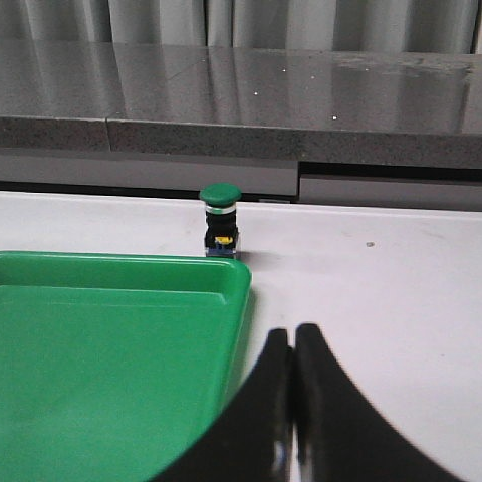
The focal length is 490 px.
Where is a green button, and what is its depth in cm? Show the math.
Location: (220, 195)
Edge pixels: (199, 195), (240, 195)
Span in pixels = 240 - 199 = 41 px
Actual span ≈ 3.7 cm
Distance = focal length · actual span / span in pixels = 490 · 3.7 / 41 = 44.2 cm
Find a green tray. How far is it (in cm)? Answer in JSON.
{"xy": [104, 353], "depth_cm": 37.3}
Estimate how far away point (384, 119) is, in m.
0.60
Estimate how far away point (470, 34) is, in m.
1.08
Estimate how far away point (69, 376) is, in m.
0.35
